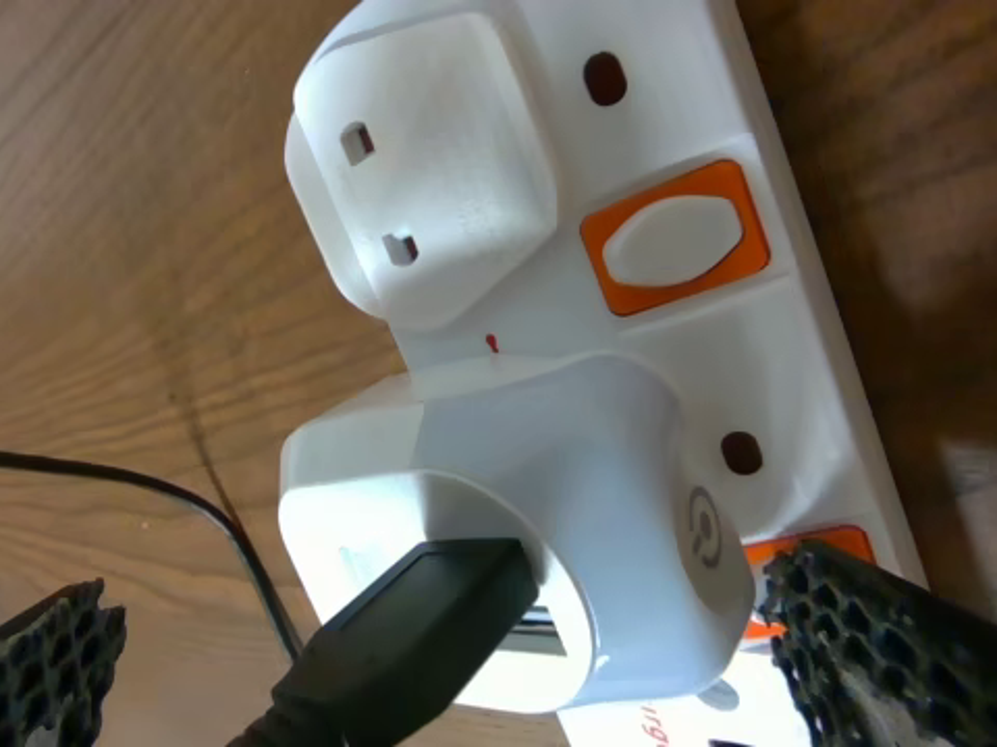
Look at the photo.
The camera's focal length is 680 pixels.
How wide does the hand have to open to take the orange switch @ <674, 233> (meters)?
approx. 0.015 meters
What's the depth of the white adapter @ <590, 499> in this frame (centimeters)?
approx. 7.4 centimeters
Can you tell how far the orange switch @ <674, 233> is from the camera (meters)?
approx. 0.089 meters
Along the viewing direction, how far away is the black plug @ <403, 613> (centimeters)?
approx. 7.0 centimeters
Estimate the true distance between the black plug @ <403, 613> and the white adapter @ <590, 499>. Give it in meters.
approx. 0.024 meters
